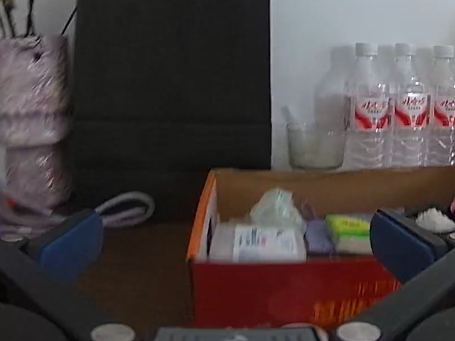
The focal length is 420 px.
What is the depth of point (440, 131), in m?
0.58
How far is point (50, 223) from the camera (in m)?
0.47
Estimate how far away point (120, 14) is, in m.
0.51
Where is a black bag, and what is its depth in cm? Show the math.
Pixel: (171, 55)
Endpoints: (74, 91), (270, 89)
Apparent size = sqrt((270 - 74)^2 + (91 - 89)^2) = 196 px
Physical size ≈ 24.9 cm
Depth = focal length * physical size / apparent size = 420 * 24.9 / 196 = 53.4 cm
